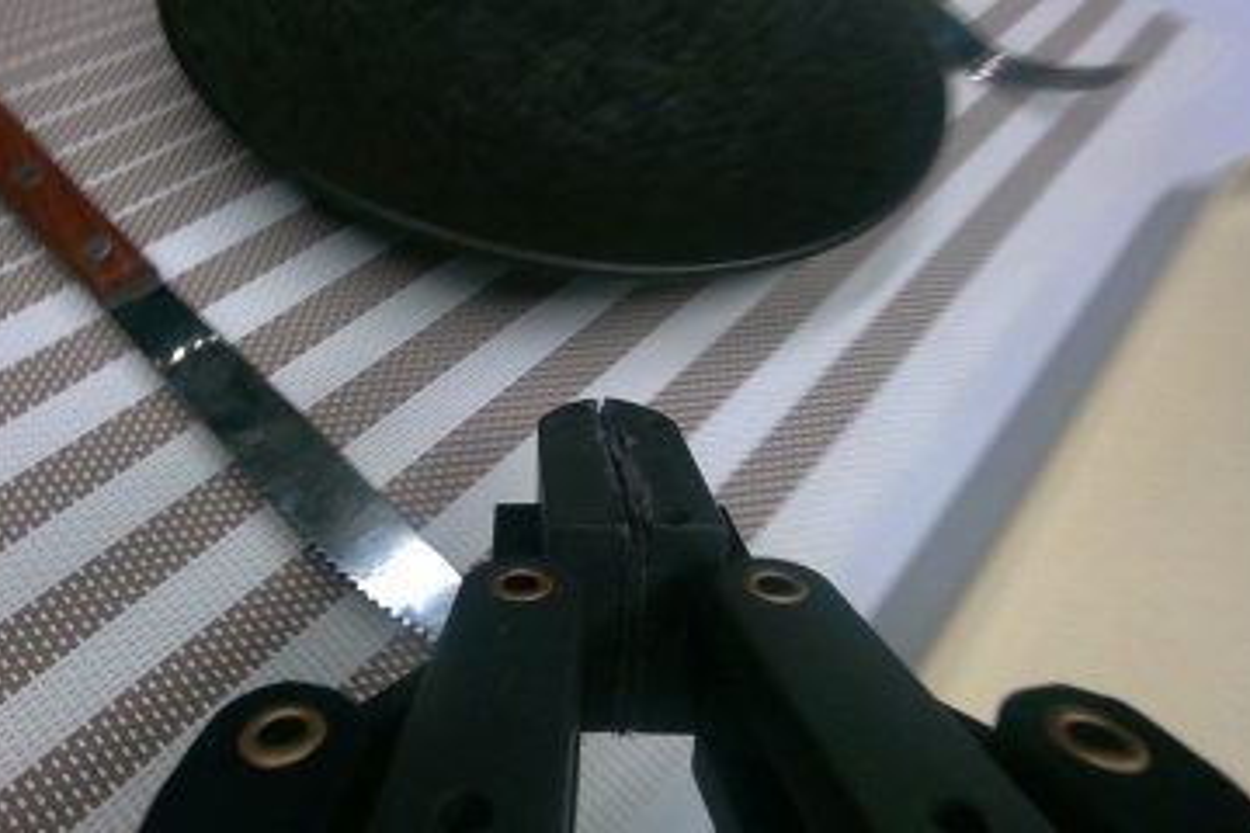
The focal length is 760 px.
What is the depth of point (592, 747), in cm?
11.9
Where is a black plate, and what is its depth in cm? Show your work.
Location: (623, 137)
Opposite edges: (248, 138), (939, 138)
Size in the image = 939 - 248 = 691 px
Physical size ≈ 16.4 cm
Depth = focal length · physical size / size in the image = 760 · 16.4 / 691 = 18.0 cm
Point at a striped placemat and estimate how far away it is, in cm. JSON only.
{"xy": [60, 588], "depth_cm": 12.4}
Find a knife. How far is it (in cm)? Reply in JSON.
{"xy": [317, 491], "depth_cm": 13.7}
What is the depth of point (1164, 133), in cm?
24.5
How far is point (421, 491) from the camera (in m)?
0.142
